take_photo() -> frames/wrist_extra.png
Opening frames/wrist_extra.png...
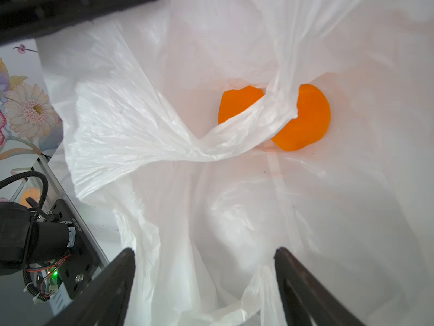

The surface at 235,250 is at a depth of 23.1 centimetres.
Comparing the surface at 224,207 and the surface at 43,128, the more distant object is the surface at 43,128.
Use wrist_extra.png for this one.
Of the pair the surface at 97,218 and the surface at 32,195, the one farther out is the surface at 32,195.
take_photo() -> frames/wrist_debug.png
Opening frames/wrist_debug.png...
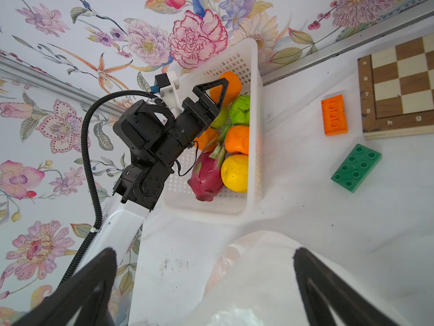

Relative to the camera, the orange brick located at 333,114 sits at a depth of 33.4 centimetres.
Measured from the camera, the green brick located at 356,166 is 29.3 centimetres away.
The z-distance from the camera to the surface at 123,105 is 67.2 centimetres.
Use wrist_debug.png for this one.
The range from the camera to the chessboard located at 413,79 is 26.1 centimetres.
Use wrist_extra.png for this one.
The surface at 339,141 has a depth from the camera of 23.0 centimetres.
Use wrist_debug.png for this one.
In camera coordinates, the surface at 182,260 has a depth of 51.4 centimetres.
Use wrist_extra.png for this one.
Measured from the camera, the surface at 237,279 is 22.0 centimetres away.
